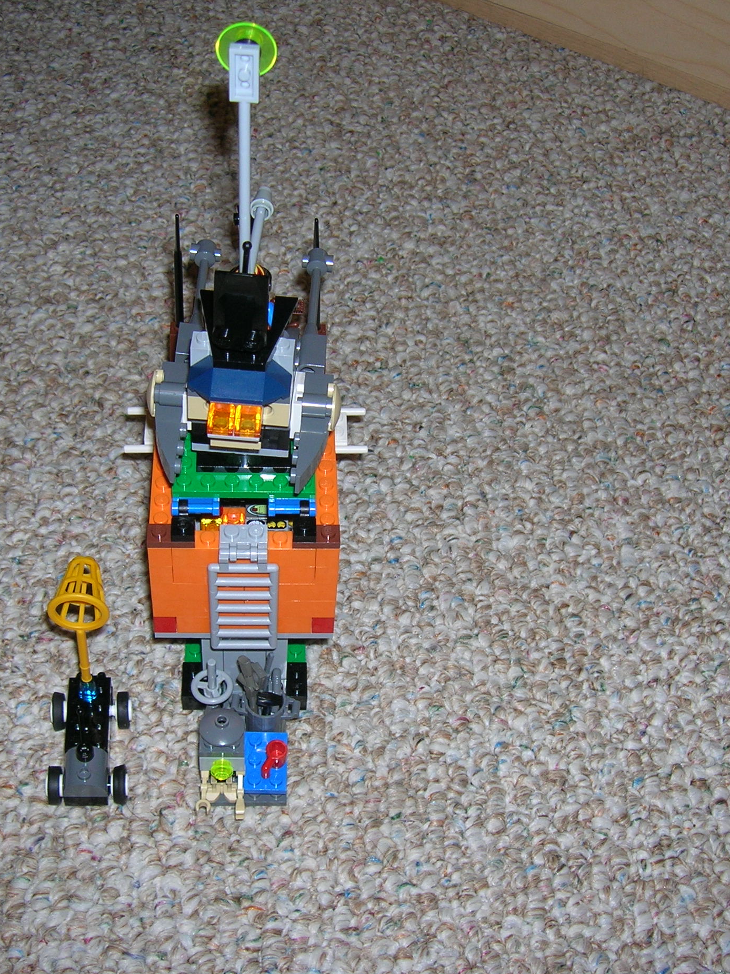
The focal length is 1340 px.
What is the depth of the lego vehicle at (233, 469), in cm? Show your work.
Endpoints: (249, 20), (223, 805)
Actual size ≈ 27.1 cm
Size in pixels = sqrt((249 - 223)^2 + (805 - 20)^2) = 785 px
Depth = focal length * actual size / size in pixels = 1340 * 27.1 / 785 = 46.3 cm
